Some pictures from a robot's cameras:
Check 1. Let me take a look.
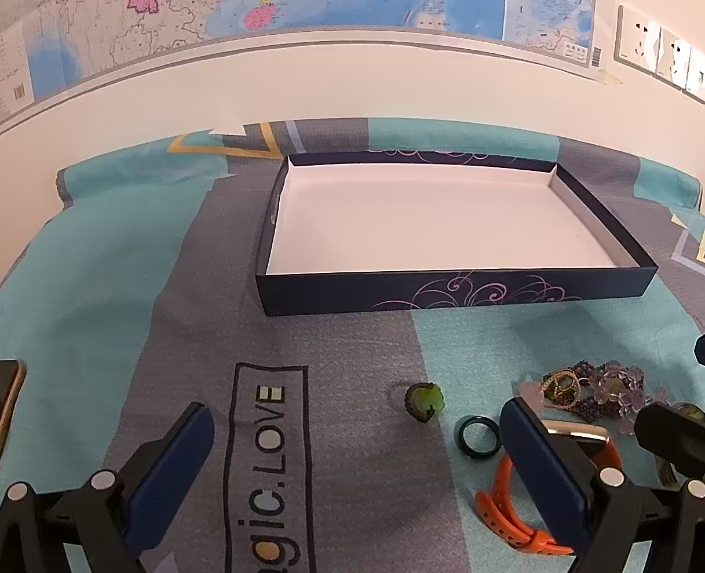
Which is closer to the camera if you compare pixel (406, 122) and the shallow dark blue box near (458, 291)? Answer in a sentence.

The shallow dark blue box near (458, 291) is closest.

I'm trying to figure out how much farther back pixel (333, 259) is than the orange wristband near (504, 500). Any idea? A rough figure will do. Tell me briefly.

Estimated 127 mm.

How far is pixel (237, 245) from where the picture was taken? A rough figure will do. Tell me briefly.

About 266 mm.

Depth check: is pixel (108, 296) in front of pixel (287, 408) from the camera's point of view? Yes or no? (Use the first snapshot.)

no

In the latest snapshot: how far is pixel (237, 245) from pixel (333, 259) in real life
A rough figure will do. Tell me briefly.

~79 mm

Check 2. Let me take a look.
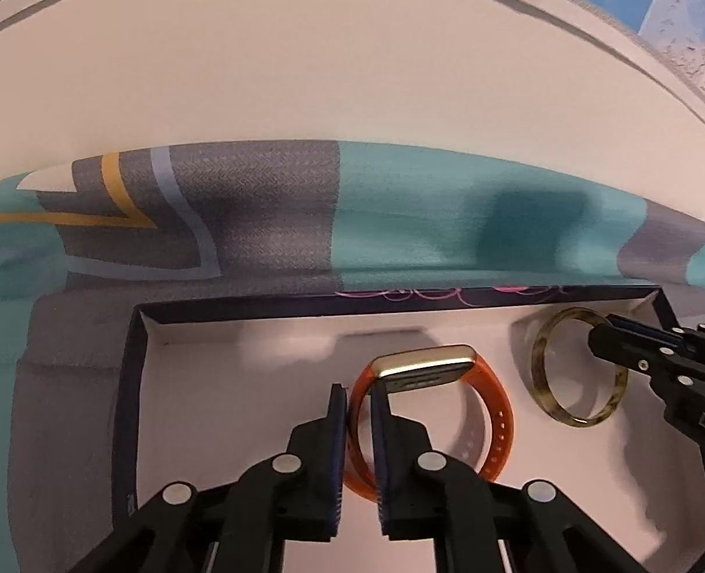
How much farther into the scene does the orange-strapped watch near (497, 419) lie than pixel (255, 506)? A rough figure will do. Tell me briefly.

Roughly 66 mm farther from the camera.

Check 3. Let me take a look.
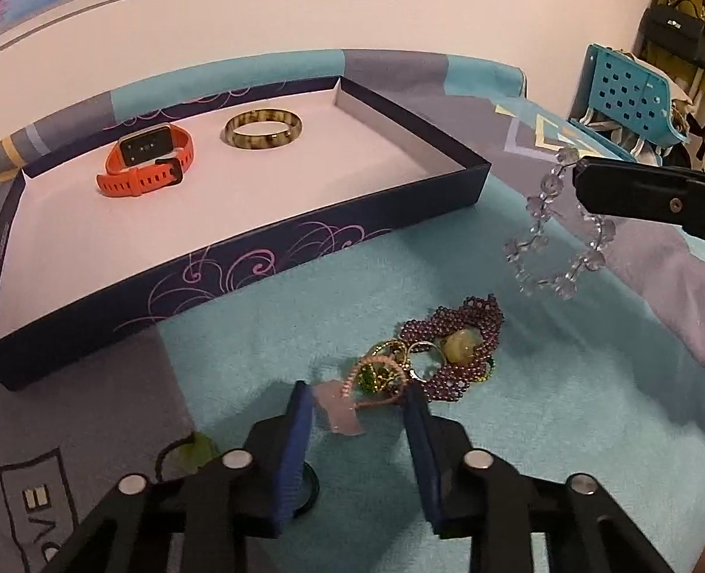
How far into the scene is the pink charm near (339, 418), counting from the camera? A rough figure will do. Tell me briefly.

Roughly 122 mm from the viewpoint.

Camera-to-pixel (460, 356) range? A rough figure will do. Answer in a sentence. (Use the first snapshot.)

The camera is 190 mm from pixel (460, 356).

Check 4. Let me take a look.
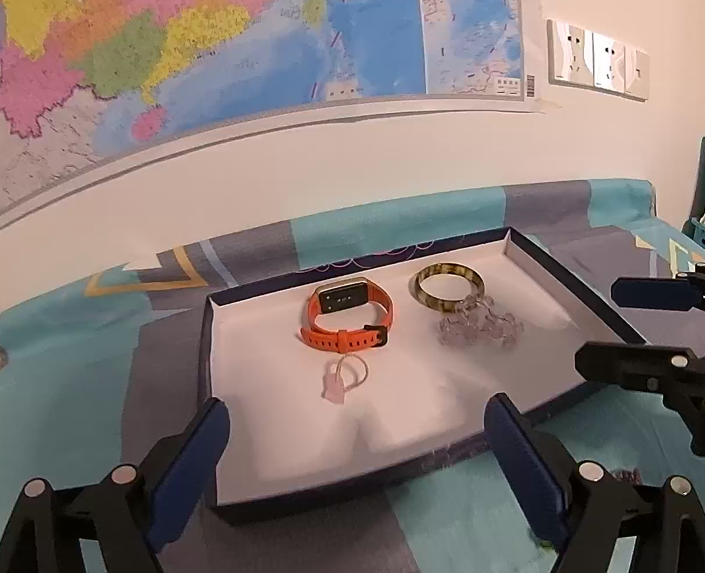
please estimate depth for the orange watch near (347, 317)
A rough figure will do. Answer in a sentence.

The orange watch near (347, 317) sits about 287 mm away.

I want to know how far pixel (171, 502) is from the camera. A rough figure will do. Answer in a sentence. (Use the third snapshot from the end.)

I'd say 60 mm.

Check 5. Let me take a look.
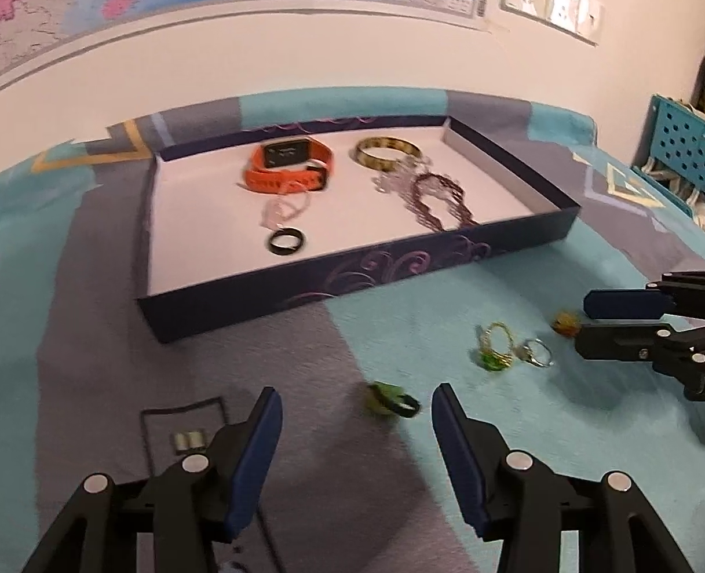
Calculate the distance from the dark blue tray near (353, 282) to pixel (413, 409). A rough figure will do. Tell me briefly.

Somewhere around 74 mm.

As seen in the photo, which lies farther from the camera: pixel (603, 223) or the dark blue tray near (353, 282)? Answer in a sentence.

Pixel (603, 223) is the farther one.

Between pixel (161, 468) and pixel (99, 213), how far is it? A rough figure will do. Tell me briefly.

Approximately 222 mm.

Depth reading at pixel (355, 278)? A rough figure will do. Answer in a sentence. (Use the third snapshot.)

I'd say 169 mm.

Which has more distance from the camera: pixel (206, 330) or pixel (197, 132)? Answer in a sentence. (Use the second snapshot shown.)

I think pixel (197, 132).

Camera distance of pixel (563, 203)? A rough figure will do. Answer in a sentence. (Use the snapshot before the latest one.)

The depth is 421 mm.

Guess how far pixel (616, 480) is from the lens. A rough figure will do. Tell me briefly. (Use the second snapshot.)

Maybe 127 mm.

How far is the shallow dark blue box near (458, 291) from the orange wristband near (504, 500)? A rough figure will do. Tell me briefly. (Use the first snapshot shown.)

approx 122 mm

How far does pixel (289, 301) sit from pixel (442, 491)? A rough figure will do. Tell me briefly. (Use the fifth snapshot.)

Roughly 112 mm.

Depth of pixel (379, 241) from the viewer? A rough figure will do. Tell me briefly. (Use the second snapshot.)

Looks like 201 mm.

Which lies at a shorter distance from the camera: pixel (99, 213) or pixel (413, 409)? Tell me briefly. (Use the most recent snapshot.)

Pixel (413, 409), I think.

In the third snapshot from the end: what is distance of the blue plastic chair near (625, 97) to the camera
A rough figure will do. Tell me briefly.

Around 553 mm.

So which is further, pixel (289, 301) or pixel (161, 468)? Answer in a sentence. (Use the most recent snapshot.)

Pixel (289, 301) sits farther back.

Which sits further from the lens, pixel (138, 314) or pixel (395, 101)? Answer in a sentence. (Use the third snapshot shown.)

The farther one is pixel (395, 101).

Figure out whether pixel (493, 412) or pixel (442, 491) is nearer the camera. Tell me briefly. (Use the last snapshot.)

Should be pixel (442, 491).

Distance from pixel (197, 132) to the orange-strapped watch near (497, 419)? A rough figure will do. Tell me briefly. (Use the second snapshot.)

Straight line: 190 mm.

